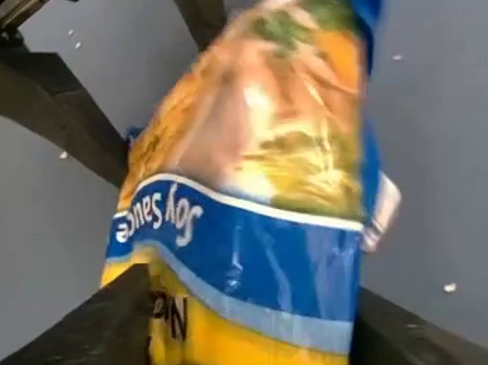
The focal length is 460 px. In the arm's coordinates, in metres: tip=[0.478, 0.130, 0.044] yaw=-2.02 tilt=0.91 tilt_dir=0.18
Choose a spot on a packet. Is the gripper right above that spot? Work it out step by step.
Packet: pixel (269, 201)
Spot straight below the gripper: (238, 287)
Offset right in the picture ≈ 0.024 m
Offset up in the picture ≈ 0.008 m
Picture right, in the arm's axes = (cos(yaw), sin(yaw)) = (cos(-2.02), sin(-2.02)) = (-0.434, -0.901)
Picture up, in the arm's axes = (-sin(yaw), cos(yaw)) = (0.901, -0.434)
Move = offset right × picture right + offset up × picture up = 0.024 × (-0.434, -0.901) + 0.008 × (0.901, -0.434) = (-0.003, -0.025) m
Target = tip + move = (0.478, 0.130) + (-0.003, -0.025) = (0.475, 0.105) m
Length of the move = √((-0.003)² + (-0.025)²) = 0.025 m
Lined up (within 0.02 m)? 0.025 ≥ 0.02, so no
